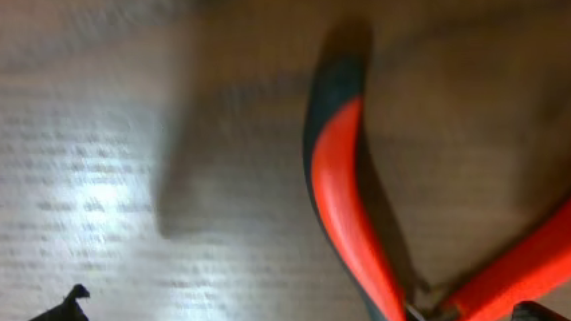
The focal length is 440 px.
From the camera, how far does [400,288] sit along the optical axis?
4.75 inches

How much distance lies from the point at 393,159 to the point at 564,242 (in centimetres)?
4.8

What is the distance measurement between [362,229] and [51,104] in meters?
0.081

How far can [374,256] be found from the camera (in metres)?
0.106

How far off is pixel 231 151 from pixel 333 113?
2.8cm

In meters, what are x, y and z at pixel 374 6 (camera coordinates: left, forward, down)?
(-0.020, 0.096, -0.034)

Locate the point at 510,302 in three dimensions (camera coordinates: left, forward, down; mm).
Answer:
(-60, 112, 38)

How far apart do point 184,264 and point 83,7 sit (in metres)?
0.069

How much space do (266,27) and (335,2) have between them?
0.053 feet

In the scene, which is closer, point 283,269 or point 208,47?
point 208,47

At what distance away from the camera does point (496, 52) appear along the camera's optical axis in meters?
0.099

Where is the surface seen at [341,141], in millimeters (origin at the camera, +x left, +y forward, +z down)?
(-13, 99, -4)

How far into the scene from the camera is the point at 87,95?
0.345 ft

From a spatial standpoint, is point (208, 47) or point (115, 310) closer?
point (208, 47)

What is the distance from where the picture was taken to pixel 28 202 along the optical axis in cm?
11.6

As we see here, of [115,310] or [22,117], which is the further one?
[115,310]

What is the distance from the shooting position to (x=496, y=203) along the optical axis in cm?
11.2

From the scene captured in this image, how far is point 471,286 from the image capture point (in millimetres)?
119

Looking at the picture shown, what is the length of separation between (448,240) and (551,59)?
0.051 m

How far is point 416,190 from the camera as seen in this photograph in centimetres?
11.1

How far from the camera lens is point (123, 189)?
0.114 m
